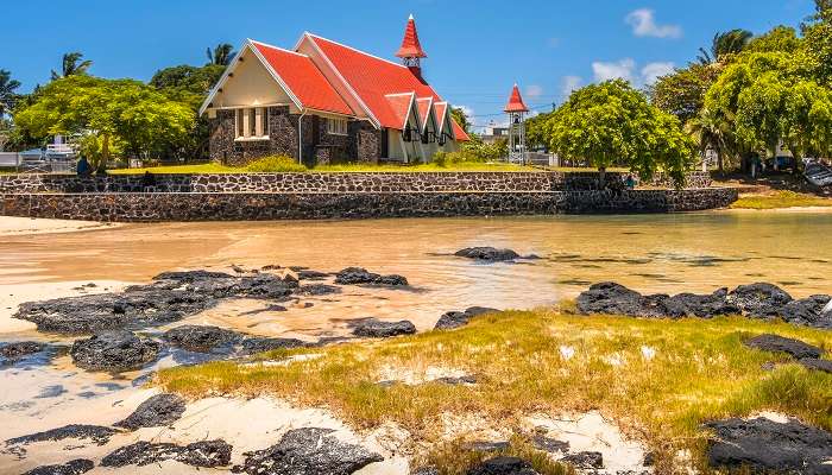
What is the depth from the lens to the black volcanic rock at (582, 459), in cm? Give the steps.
Edges: (561, 459), (603, 459)
True size parallel to the image plane ~ 31.2 cm
Size in the image = 603 - 561 = 42 px
Focal length ~ 760 px
Depth = focal length * true size / size in the image = 760 * 31.2 / 42 = 564.6 cm
